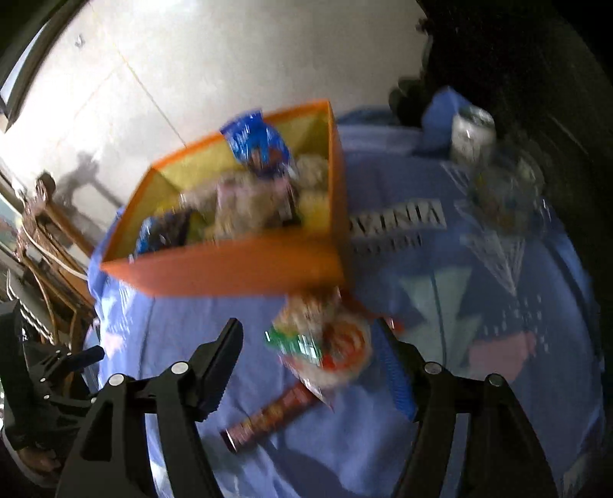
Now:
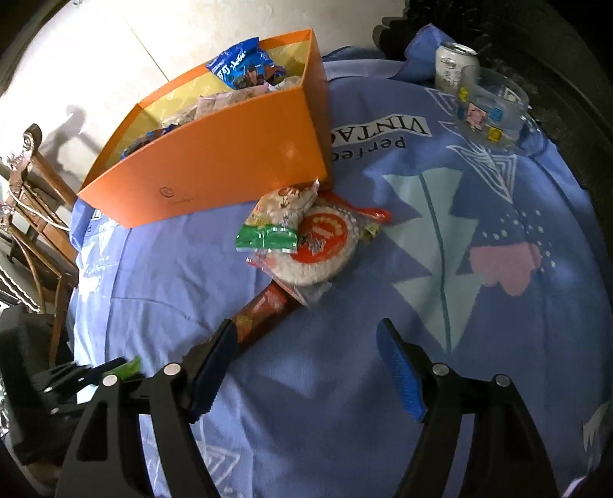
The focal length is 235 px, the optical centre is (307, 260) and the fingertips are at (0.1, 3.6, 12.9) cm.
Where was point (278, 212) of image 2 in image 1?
[303, 323]
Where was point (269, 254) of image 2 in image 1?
[295, 358]
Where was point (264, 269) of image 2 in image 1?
[292, 369]
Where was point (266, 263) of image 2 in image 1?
[294, 366]
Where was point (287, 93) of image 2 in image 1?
[313, 237]
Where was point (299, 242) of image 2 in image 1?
[323, 353]
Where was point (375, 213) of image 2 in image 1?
[389, 321]
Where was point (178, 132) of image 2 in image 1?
[205, 252]
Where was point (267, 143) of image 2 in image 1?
[292, 265]
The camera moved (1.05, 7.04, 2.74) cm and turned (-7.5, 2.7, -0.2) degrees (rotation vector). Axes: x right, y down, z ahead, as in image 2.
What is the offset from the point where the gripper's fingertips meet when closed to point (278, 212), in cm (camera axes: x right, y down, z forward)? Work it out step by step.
In image 1: (303, 323)
Lens distortion: small
Corrected for the turn = (303, 323) rotated by (7.5, -2.7, 0.2) degrees = (292, 291)
Shift in y = 291 − 212 = 79 px
Pixels from centre = 291 − 260 = 31 px
Depth = (focal length × move down − pixels from centre × move ahead) / shift = (235 × 7.04 − 31 × 2.74) / 79 = (1654.4 − 84.94) / 79 = 1569.46 / 79 = 19.9 cm
Right of the camera = (x − centre x) × depth / focal length = (278 − 307) × 19.9 / 235 = -2.5 cm
Down from the camera = (y − centre y) × depth / focal length = (212 − 260) × 19.9 / 235 = -4.1 cm
From the fingertips = (right, down, depth) − fingertips = (-2.5, -4.1, 19.9) − (0.1, 3.6, 12.9) = (-2.6, -7.7, 7.0) cm
Between the fingers? no
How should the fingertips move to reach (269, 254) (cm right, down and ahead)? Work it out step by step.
In image 1: (295, 358)
Lens distortion: too large to triangulate
Depth ≈ 18.9 cm
Right of the camera = (x − centre x) × depth / focal length = (269 − 307) × 18.9 / 235 = -3.1 cm
Down from the camera = (y − centre y) × depth / focal length = (254 − 260) × 18.9 / 235 = -0.5 cm
From the fingertips = (right, down, depth) − fingertips = (-3.1, -0.5, 18.9) − (0.1, 3.6, 12.9) = (-3.2, -4.1, 6.0) cm
Between the fingers? no
